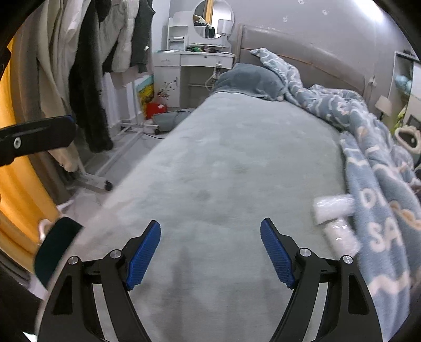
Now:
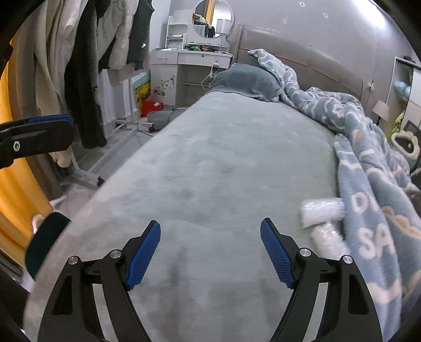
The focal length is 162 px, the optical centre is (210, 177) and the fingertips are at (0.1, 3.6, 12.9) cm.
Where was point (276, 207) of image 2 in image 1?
[290, 205]
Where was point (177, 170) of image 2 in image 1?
[192, 172]
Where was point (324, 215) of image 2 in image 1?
[336, 212]
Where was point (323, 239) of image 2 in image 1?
[336, 234]
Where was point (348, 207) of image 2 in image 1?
[357, 203]
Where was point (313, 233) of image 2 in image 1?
[326, 229]
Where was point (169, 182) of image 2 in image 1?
[185, 184]
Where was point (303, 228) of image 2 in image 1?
[317, 224]
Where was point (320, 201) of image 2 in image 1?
[331, 198]
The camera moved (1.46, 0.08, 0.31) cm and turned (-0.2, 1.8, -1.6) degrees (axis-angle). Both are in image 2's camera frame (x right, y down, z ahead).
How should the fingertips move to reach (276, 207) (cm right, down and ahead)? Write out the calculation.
Match in image 1: (290, 205)
Lens distortion: too large to triangulate
Estimated depth ≈ 21.0 cm
Right of the camera ≈ 9.2 cm
Down from the camera ≈ 4.2 cm
Offset = (right, down, depth) − fingertips = (9.2, 4.2, 21.0) − (0.1, 3.6, 12.9) = (9.1, 0.6, 8.1) cm
Is that point where the fingertips would close? no
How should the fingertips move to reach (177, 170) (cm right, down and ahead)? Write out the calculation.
Match in image 1: (192, 172)
Lens distortion: small
With the camera's turn undone = (192, 172) rotated by (0.2, -1.8, 1.6) degrees = (187, 171)
Parallax in x = 187 − 177 = 10 px
Pixels from centre = 187 − 210 = -23 px
Depth = (focal length × move right − pixels from centre × move ahead) / parallax = (162 × 1.46 − (-23) × 0.31) / 10 = (236.52 − (-7.13)) / 10 = 243.65 / 10 = 24.4 cm
Right of the camera = (x − centre x) × depth / focal length = (177 − 210) × 24.4 / 162 = -5.0 cm
Down from the camera = (y − centre y) × depth / focal length = (170 − 177) × 24.4 / 162 = -1.1 cm
Offset = (right, down, depth) − fingertips = (-5.0, -1.1, 24.4) − (0.1, 3.6, 12.9) = (-5.1, -4.7, 11.5) cm
Is that point where the fingertips would close? no
